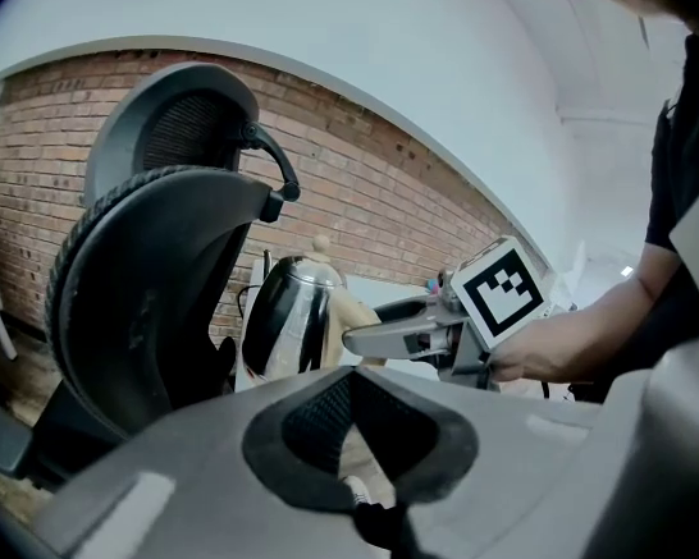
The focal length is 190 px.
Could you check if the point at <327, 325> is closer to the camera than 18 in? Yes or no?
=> Yes
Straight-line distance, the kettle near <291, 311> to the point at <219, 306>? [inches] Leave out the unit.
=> 27.7
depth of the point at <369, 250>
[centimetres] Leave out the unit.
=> 90.3
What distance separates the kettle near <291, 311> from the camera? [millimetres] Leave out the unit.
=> 223
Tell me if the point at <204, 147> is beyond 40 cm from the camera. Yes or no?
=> No
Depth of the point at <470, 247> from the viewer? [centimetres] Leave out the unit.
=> 120.0
